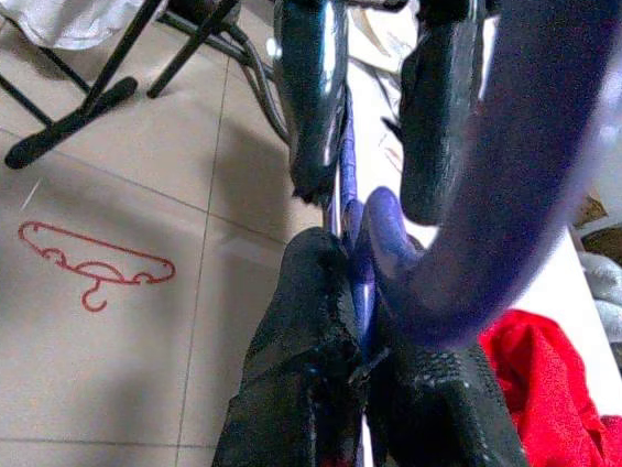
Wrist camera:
For this image, determine the depth of the spot at pixel 569,11. -> 40 mm.
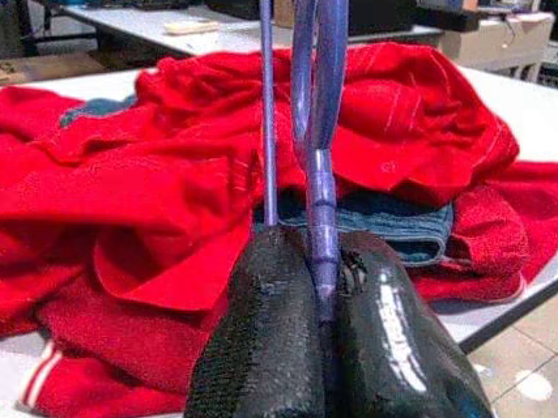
For this image, determine the depth of the spot at pixel 191,301. -> 255 mm.
